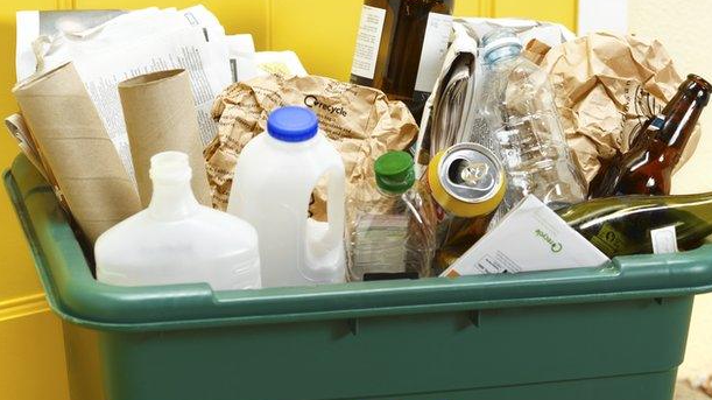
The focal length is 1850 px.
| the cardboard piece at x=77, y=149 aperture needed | 0.05m |
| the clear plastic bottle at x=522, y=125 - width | 0.07m |
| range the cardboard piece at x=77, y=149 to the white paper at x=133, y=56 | 0.15m |
